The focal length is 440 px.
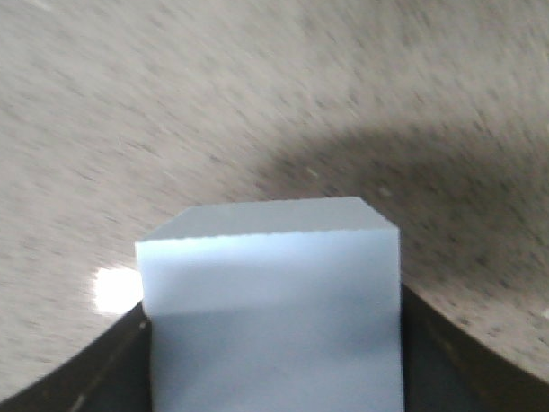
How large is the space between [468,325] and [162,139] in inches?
6.39

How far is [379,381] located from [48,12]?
20.9 centimetres

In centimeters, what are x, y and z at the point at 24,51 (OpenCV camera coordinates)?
(-11.7, -7.3, 20.8)

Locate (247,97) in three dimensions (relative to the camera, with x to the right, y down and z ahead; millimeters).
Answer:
(-12, -50, 201)

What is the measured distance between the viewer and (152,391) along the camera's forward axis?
0.318 ft

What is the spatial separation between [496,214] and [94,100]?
0.619 ft

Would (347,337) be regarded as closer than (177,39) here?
Yes

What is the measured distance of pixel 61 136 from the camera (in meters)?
0.21

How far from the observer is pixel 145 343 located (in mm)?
92

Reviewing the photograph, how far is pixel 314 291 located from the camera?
0.10 metres

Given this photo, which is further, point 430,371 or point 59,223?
point 59,223

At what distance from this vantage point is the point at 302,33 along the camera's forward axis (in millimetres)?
196

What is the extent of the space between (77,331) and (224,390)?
0.14 meters

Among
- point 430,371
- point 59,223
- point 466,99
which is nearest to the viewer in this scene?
point 430,371

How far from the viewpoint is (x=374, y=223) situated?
0.354ft

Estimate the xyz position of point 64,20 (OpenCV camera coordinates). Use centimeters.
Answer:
(-9.7, -8.6, 20.5)

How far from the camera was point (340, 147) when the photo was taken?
0.20 m

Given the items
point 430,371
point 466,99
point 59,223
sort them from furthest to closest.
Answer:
point 59,223 > point 466,99 > point 430,371

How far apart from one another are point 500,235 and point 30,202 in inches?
8.56

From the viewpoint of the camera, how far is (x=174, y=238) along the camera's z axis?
0.336 ft

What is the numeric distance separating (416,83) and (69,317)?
0.20m

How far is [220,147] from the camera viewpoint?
0.20 meters

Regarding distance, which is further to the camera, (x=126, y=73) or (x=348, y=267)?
(x=126, y=73)
